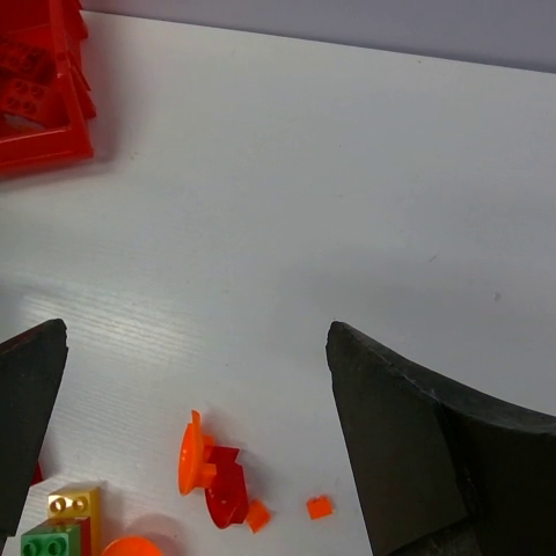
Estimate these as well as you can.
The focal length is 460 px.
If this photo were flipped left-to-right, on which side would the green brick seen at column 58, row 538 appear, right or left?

Right.

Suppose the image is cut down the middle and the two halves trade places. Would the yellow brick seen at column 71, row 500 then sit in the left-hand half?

No.

